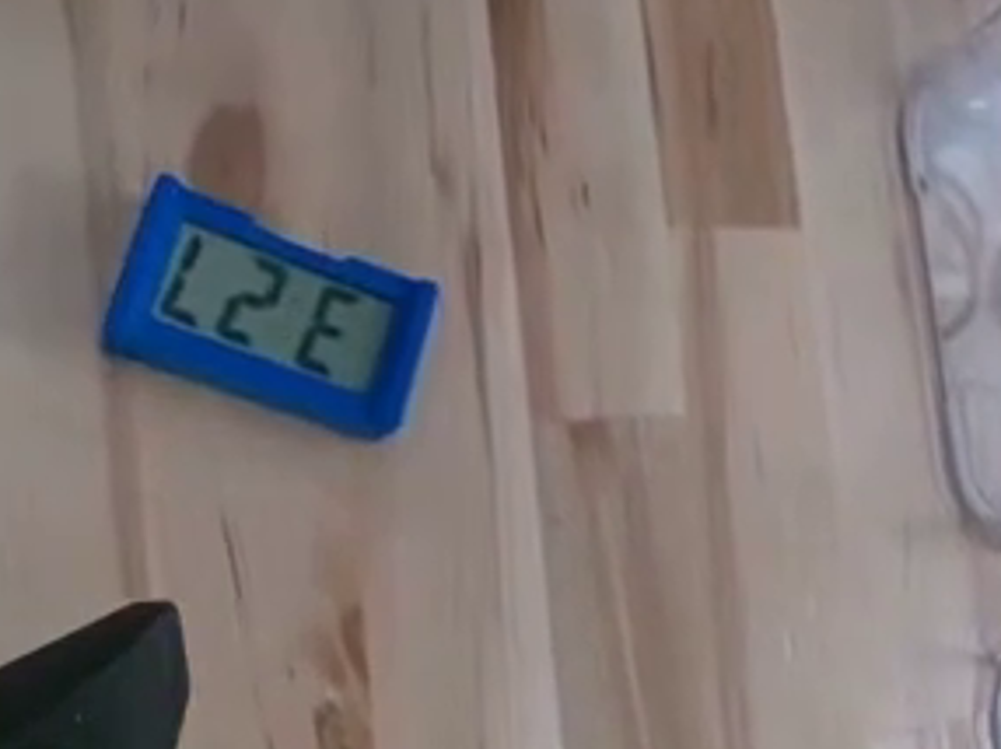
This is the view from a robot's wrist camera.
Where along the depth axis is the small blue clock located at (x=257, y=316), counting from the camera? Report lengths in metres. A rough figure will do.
0.23m
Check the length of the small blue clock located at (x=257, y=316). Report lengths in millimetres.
61mm
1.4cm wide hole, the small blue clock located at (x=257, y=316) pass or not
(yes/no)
no
